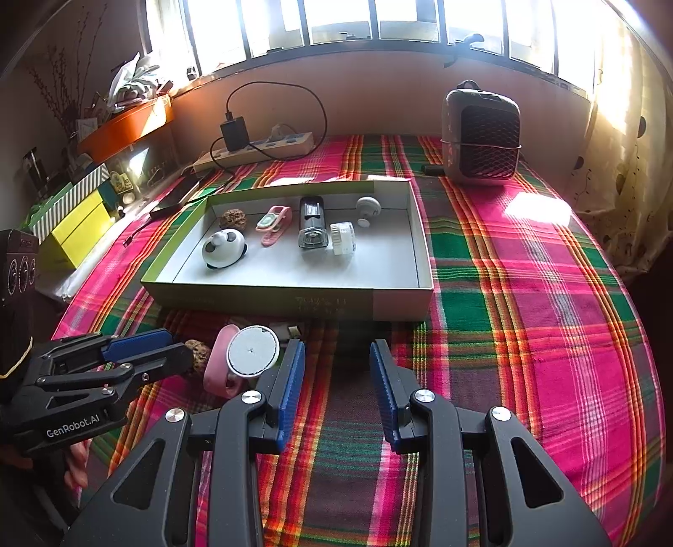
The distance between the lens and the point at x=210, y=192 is 15 inches.
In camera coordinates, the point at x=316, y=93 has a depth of 17 inches.
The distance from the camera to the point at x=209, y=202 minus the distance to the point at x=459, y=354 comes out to 5 inches.
